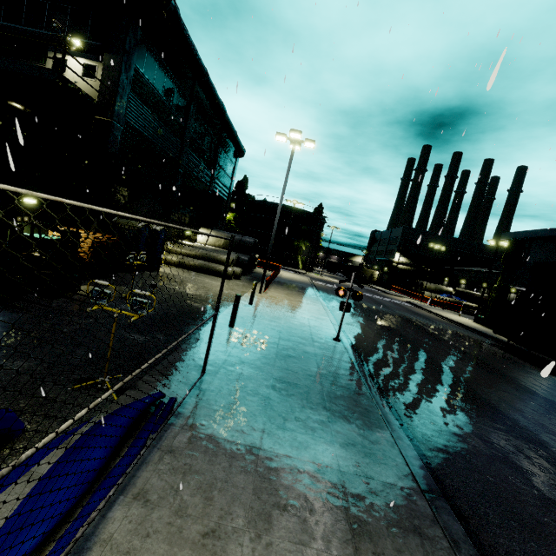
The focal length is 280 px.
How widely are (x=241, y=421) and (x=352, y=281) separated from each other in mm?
7551

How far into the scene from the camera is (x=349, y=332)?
14438 mm

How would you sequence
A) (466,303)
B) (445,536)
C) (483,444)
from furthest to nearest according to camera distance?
(466,303) → (483,444) → (445,536)

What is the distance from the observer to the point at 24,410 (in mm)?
4125

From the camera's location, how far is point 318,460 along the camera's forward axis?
432cm

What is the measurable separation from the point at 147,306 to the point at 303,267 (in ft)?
181

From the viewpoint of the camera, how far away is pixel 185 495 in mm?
3248

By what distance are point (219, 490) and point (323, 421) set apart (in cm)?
255

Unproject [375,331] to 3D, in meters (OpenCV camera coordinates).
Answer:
(5.69, 3.11, 16.17)

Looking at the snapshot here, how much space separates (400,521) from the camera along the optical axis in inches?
141

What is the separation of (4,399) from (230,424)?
3.46m

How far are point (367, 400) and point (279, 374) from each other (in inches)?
86.7

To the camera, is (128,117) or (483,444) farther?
(128,117)

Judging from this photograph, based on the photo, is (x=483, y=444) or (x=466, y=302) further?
(x=466, y=302)

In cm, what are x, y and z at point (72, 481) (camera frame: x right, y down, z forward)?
(-212, 210, 286)

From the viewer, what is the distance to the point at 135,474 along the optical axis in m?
3.36

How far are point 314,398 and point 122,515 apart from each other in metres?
4.14

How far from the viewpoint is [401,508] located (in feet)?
12.4

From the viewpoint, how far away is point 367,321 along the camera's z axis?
18.9m

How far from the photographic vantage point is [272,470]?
3.92 m

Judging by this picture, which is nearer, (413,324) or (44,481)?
(44,481)

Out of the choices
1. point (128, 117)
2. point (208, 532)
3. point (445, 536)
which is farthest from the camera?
point (128, 117)

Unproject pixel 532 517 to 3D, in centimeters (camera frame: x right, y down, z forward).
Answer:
(419, 393, 457)
